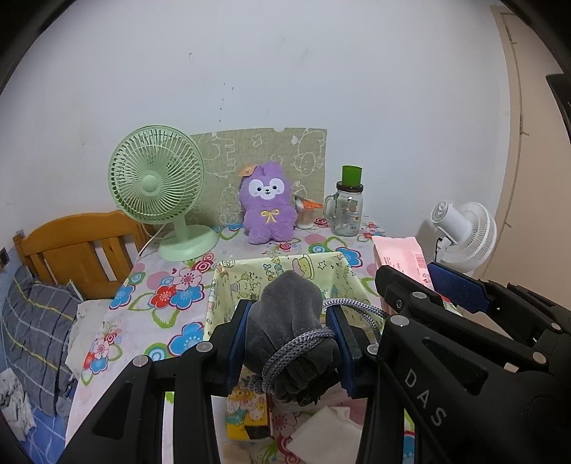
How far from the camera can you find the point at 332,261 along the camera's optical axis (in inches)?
13.42

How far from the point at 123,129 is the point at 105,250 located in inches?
16.75

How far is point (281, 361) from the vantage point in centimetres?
7.6

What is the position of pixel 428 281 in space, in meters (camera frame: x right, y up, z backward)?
(0.096, -0.022, -0.126)

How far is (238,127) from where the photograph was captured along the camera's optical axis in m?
0.53

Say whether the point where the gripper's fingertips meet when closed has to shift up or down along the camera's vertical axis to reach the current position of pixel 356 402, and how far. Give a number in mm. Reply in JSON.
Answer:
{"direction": "down", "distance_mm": 159}

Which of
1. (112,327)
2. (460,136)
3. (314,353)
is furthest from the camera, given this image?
(460,136)

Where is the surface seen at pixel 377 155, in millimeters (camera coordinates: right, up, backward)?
(290, 305, -625)

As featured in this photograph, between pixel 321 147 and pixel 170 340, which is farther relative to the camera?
pixel 321 147

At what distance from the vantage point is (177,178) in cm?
36.8

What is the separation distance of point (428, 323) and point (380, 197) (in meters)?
0.72

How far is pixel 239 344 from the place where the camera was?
0.08 metres

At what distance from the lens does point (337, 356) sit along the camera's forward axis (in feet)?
0.26

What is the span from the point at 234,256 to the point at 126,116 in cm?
53.8

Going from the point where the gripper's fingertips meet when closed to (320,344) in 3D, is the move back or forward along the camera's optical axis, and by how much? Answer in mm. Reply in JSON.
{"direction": "back", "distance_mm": 49}

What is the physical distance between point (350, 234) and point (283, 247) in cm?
19.0

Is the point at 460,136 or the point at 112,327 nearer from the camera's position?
the point at 112,327

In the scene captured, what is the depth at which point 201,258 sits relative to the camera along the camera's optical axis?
506 millimetres

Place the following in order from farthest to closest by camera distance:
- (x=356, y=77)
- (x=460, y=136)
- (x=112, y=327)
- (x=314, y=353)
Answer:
(x=460, y=136), (x=356, y=77), (x=112, y=327), (x=314, y=353)

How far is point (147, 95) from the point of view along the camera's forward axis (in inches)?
16.05

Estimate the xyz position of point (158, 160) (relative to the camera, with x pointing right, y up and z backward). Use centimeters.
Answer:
(-24.1, 16.6, -33.5)

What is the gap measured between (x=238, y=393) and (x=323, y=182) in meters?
0.60

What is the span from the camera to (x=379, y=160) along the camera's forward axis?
63.5cm

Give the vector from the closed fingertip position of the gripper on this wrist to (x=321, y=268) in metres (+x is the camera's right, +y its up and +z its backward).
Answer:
(0.054, 0.005, -0.212)

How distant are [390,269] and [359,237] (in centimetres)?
48.5

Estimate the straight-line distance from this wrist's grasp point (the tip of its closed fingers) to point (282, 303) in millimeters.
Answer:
39
